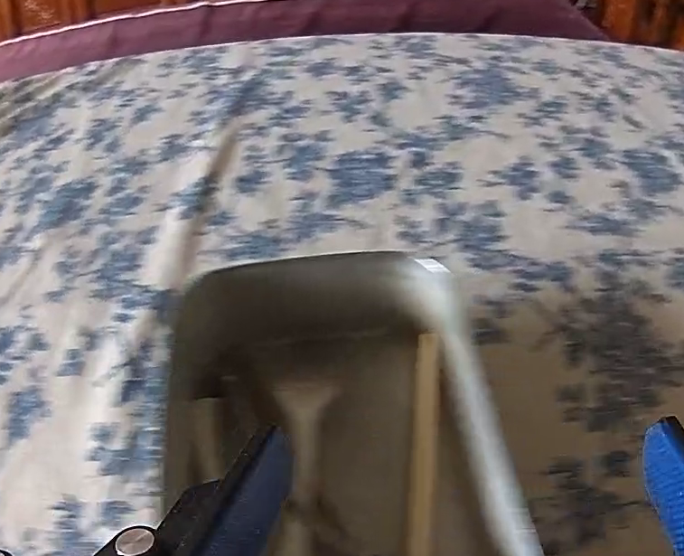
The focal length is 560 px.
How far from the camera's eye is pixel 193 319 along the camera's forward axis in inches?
9.61

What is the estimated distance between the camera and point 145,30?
0.990 m

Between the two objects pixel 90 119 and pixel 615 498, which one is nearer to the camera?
pixel 615 498

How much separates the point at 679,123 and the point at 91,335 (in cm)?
51.8

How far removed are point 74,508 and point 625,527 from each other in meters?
0.250

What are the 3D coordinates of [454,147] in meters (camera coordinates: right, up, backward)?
(0.084, 0.100, -0.412)

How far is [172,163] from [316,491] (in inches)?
11.34

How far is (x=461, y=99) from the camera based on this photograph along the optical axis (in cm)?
47.0

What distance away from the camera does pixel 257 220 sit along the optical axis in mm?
359

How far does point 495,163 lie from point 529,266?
11.2 cm

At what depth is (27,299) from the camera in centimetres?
32.2

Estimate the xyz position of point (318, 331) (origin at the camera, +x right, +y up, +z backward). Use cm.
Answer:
(-1.2, -2.6, -27.7)

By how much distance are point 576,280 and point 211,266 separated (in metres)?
0.218

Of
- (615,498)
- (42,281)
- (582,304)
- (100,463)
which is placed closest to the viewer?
(615,498)

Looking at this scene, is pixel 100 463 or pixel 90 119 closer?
pixel 100 463

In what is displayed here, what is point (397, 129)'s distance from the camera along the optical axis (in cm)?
43.3

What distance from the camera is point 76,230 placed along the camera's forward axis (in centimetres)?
36.7

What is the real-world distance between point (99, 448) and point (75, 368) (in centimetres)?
5.6

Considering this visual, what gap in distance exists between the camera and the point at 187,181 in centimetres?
39.7

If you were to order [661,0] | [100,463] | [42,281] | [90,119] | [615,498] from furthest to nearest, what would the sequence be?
[661,0]
[90,119]
[42,281]
[100,463]
[615,498]

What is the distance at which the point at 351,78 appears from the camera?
0.507 m

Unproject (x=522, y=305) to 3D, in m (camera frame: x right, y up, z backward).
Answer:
(0.099, -0.015, -0.296)
